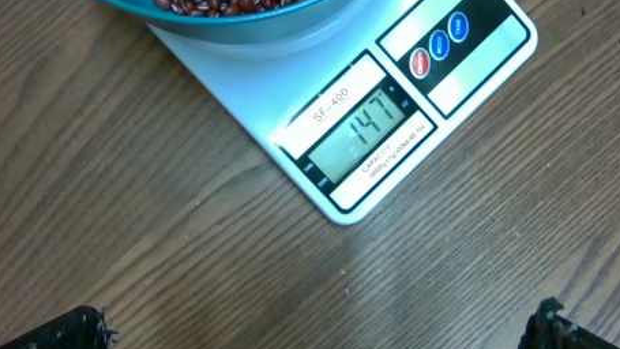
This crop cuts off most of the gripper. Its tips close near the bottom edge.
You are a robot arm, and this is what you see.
In this image, is the white scale at (349, 96) less than 200 mm from the tips of the fingers?

Yes.

